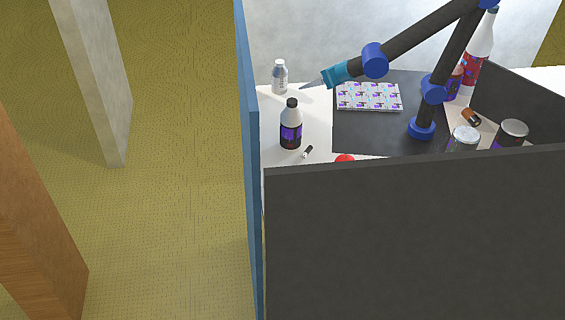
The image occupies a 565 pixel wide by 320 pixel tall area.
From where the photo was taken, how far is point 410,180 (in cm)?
92.9

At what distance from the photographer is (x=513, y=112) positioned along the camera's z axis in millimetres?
1385

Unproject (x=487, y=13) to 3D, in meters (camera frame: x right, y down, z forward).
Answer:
(0.606, -0.433, 1.383)

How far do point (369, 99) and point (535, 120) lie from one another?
48.3 cm

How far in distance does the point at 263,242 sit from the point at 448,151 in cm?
111.8

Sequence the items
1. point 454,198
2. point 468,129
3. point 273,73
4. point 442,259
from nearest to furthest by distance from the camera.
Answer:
point 454,198 < point 442,259 < point 468,129 < point 273,73

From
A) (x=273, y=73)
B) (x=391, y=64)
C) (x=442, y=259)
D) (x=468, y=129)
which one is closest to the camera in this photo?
(x=442, y=259)

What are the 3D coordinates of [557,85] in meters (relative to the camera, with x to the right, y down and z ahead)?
(0.949, -0.257, 1.608)

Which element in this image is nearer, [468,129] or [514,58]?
[468,129]

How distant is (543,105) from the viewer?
51.01 inches

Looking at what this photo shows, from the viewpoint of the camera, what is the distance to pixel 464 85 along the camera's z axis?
1.531 m

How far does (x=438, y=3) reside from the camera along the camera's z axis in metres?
1.829

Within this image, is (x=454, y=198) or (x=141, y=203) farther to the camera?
(x=141, y=203)

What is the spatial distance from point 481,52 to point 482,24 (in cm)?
8.3

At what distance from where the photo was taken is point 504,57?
206.6cm

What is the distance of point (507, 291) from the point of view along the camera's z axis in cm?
135.8

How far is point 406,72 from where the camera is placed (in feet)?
5.395

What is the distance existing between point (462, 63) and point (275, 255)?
911 millimetres

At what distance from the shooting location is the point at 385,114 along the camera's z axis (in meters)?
1.480

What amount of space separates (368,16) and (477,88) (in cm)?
58.3

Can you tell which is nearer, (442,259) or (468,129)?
(442,259)

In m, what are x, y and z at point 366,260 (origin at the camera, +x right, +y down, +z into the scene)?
(0.203, 0.242, 1.126)

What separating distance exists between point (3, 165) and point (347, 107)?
1.046m
